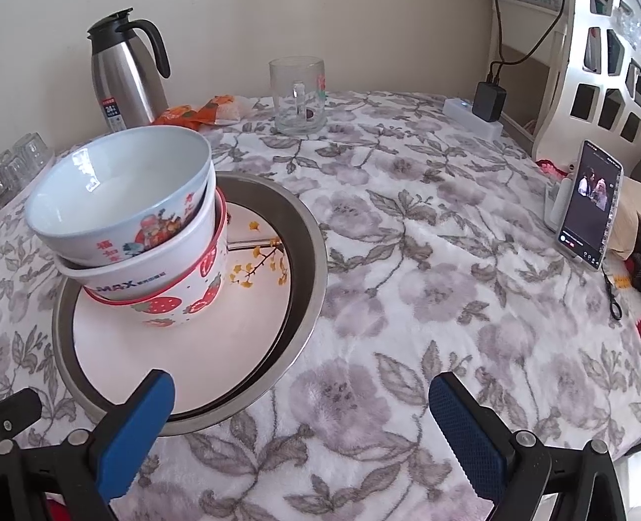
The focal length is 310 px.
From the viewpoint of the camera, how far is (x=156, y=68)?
0.432 m

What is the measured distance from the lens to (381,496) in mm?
157

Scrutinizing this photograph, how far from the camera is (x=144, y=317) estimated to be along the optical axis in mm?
184

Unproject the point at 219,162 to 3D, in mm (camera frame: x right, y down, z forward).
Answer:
(-142, -143, 409)

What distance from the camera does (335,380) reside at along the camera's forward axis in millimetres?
215

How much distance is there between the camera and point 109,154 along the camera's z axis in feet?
0.544

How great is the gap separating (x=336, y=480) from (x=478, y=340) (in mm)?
161

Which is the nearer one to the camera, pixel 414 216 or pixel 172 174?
pixel 172 174

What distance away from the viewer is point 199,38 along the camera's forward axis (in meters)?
0.478

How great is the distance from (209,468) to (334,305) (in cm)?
16.6

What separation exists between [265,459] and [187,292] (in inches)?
4.99

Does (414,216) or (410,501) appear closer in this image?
(410,501)

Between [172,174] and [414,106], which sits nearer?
[172,174]

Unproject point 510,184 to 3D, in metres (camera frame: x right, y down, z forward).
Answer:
(0.276, -0.114, 0.372)

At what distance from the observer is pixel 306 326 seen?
0.180m

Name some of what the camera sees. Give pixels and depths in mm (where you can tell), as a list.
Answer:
- stand [560, 203]
- steel basin [309, 250]: 218 mm
- steel thermos [124, 76]: 387 mm
- glass mug [297, 96]
- white plate [214, 335]: 204 mm
- strawberry bowl [194, 295]: 176 mm

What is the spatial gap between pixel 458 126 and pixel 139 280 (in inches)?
21.76

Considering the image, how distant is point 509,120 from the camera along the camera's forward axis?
515 mm
